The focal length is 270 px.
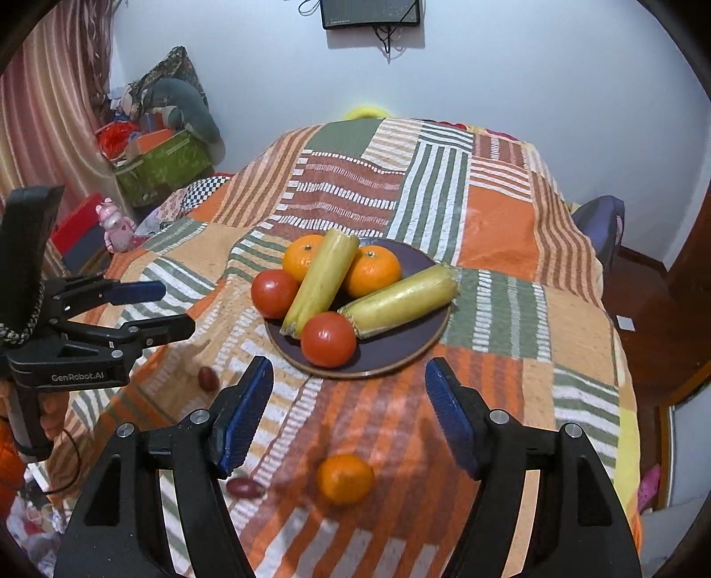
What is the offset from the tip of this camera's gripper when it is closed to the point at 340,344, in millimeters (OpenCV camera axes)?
(-7, 2, 83)

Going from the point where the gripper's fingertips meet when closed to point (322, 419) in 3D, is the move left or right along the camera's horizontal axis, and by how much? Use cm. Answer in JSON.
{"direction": "left", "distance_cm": 2.1}

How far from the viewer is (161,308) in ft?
1.024

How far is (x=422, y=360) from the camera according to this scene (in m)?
0.230

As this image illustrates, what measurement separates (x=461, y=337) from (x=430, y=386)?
0.155 metres

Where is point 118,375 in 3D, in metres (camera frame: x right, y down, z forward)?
(-0.117, 0.041, 0.099)

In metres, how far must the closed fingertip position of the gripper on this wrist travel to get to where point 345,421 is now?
0.094

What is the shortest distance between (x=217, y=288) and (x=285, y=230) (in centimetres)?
13.4

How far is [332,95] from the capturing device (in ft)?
3.312

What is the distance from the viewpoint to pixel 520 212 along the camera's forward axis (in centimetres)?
34.6

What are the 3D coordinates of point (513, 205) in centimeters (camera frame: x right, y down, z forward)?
(25.8, -13.9, 35.6)

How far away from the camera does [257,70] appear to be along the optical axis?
0.948m

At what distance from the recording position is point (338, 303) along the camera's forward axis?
28.6 centimetres

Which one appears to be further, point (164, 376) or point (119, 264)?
point (119, 264)

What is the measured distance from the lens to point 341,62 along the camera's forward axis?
87.4cm

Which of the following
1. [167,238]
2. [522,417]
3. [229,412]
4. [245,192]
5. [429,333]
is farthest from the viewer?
[245,192]

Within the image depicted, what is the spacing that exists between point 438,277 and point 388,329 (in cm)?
6.5

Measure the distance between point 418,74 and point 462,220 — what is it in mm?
952

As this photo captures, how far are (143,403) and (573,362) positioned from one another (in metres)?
0.451

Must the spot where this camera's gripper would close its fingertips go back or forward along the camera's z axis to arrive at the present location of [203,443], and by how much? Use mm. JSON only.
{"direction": "back", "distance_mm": 67}

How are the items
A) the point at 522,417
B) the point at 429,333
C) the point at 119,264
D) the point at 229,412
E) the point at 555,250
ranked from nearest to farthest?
the point at 229,412 < the point at 522,417 < the point at 429,333 < the point at 555,250 < the point at 119,264

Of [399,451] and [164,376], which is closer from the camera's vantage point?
[399,451]

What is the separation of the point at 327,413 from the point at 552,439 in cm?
17.5

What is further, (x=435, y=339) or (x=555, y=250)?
(x=555, y=250)

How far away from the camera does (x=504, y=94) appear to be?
30.40 inches

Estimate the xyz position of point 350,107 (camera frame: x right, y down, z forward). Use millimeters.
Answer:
(14, -849, 1038)

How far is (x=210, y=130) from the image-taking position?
1163mm
